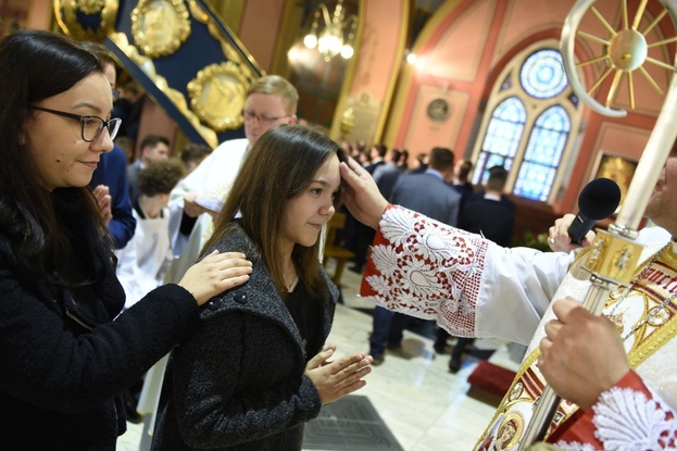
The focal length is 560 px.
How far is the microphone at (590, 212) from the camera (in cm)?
152.9
